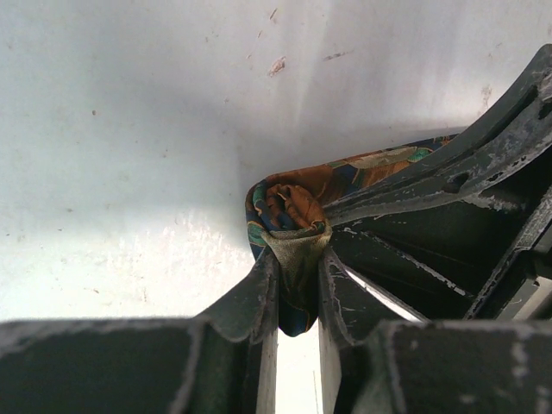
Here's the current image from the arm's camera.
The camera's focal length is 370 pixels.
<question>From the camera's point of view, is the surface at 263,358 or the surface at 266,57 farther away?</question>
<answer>It's the surface at 266,57.</answer>
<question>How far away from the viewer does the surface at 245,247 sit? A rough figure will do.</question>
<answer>18 centimeters or so.</answer>
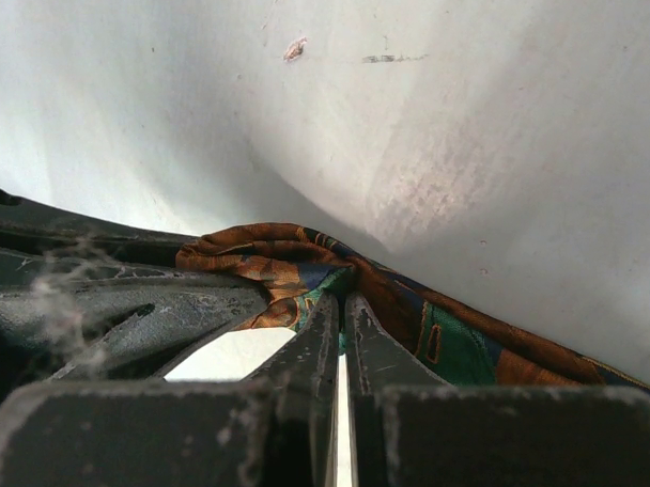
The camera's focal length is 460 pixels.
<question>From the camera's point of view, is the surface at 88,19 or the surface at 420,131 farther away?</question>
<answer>It's the surface at 88,19.</answer>
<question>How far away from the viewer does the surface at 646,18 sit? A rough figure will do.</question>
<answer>8 centimeters or so.</answer>
